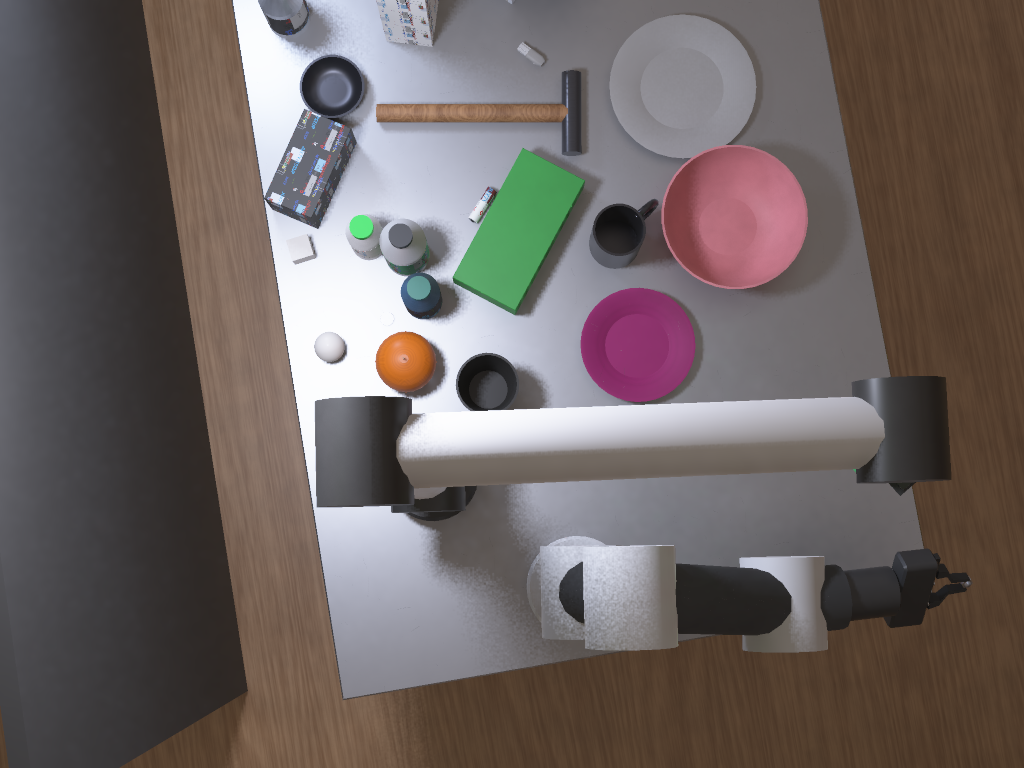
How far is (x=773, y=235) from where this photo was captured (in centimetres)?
215.3

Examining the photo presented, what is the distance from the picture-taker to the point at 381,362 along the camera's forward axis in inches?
82.26

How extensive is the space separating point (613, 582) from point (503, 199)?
24.52 inches

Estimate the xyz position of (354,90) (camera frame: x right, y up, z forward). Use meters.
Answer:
(-0.211, 0.394, 2.178)

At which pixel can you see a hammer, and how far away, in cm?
(504,113), 215.7 cm

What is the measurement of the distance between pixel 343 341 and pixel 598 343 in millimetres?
336

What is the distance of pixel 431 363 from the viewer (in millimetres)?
2096

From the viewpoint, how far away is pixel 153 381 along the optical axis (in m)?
2.397

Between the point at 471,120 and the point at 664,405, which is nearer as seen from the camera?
the point at 664,405

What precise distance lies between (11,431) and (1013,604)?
1788 mm

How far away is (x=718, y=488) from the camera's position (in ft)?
7.009

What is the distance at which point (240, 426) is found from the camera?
2.787 meters

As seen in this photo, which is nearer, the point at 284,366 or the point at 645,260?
the point at 645,260

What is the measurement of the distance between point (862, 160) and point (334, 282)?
3.642 ft

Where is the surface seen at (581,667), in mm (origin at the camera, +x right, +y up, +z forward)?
(118, -480, 2750)

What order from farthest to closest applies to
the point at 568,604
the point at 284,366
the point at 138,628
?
the point at 284,366, the point at 138,628, the point at 568,604

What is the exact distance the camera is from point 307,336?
2.154 m

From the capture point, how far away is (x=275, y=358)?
9.179ft

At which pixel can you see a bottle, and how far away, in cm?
[404, 247], 203.0 cm
